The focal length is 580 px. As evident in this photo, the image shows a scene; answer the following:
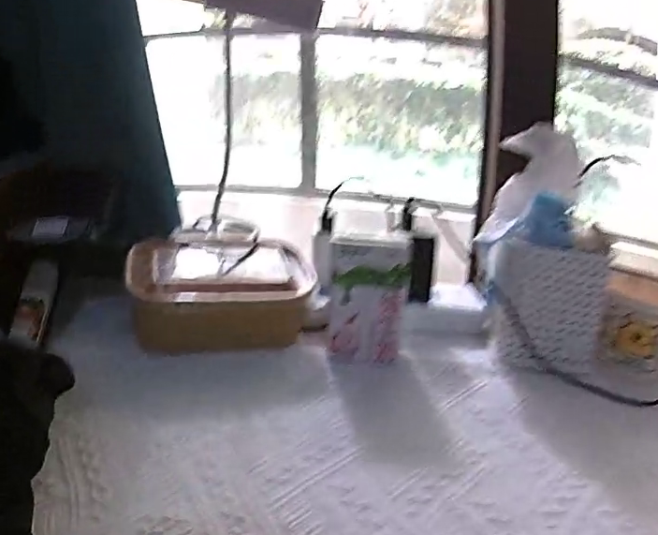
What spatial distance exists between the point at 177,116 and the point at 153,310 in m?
1.857

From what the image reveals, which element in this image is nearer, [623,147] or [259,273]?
[259,273]

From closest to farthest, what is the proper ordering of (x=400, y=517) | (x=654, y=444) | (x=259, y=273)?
1. (x=400, y=517)
2. (x=654, y=444)
3. (x=259, y=273)

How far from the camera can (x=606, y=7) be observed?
190.4 cm

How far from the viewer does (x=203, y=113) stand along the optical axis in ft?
7.085

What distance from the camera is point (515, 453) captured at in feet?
1.285

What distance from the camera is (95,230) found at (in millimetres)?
501

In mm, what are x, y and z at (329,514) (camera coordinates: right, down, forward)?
(3, 143, 317)

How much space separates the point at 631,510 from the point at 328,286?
32.1cm

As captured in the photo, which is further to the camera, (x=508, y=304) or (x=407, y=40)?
(x=407, y=40)

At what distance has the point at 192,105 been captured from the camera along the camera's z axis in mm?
2154

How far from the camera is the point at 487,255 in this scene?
1.769 feet

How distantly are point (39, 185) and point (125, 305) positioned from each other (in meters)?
0.160

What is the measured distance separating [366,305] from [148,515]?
26.8 cm

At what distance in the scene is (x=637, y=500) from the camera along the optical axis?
1.141ft

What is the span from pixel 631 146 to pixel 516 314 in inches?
76.38

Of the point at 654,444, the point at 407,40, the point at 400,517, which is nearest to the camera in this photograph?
the point at 400,517

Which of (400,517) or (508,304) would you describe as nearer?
(400,517)

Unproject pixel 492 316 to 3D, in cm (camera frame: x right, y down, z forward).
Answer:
(16.0, 4.1, 54.9)

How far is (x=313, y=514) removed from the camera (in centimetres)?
31.6

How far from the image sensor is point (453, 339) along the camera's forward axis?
1.848ft

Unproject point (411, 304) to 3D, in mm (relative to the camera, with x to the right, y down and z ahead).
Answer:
(82, 35, 576)

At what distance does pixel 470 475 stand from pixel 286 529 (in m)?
0.136
